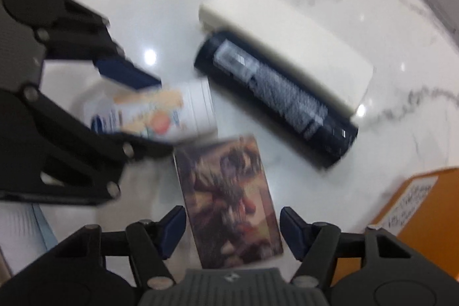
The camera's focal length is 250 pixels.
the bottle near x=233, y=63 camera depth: 0.172 m
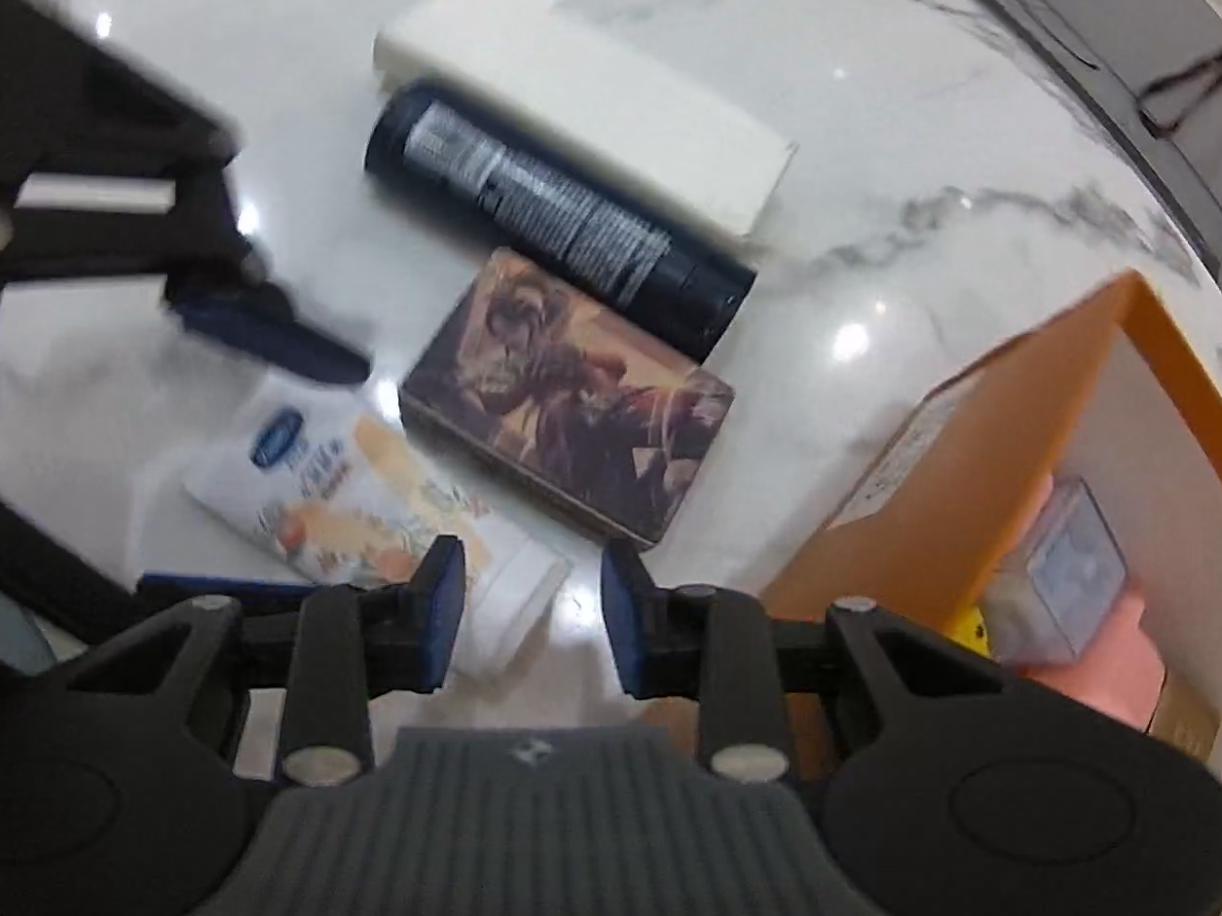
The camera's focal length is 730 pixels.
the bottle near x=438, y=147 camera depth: 0.231 m
